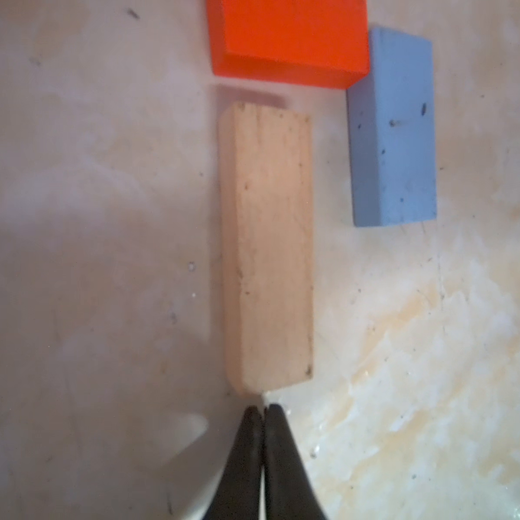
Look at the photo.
depth from camera for the tan block @ <266, 247>
Answer:
8.2 centimetres.
Estimate the light blue block @ <391, 130>'s real width, not how big it looks in the image.
Answer:
3.1 centimetres.
How distant is the tan block @ <266, 247> from the orange block @ <289, 40>?
Answer:
5.5 centimetres.
